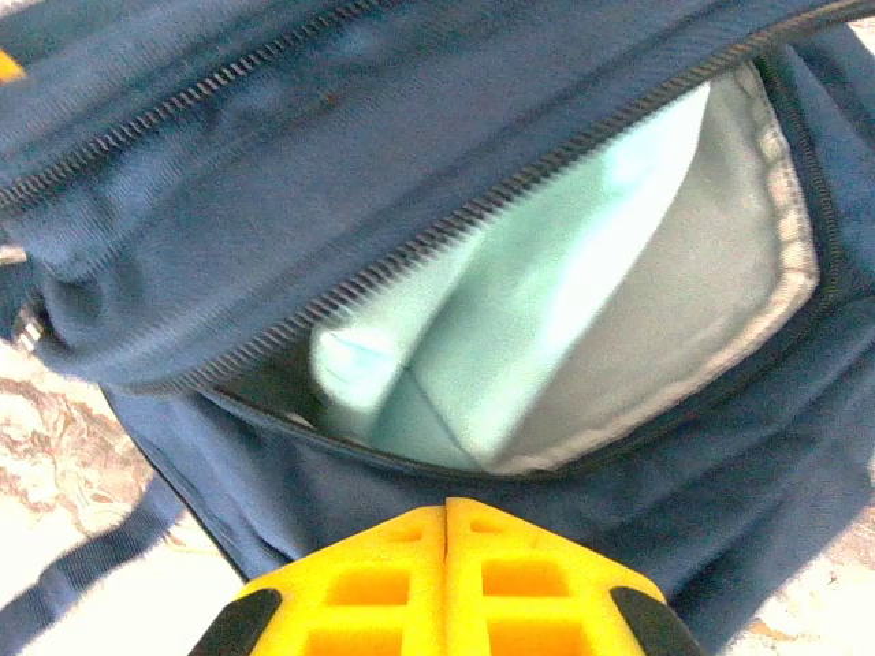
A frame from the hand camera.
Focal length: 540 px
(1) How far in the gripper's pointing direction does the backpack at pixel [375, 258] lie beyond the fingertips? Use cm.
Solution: 3 cm.
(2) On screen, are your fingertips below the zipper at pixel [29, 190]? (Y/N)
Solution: Y.
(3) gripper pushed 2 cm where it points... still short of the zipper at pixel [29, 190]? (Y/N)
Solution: Y.
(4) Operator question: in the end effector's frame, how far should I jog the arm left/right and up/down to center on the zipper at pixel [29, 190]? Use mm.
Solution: Left 83 mm, up 51 mm.
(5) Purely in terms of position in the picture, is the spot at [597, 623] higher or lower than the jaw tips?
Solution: Lower.
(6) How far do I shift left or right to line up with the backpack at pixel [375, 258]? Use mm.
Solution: Left 14 mm.
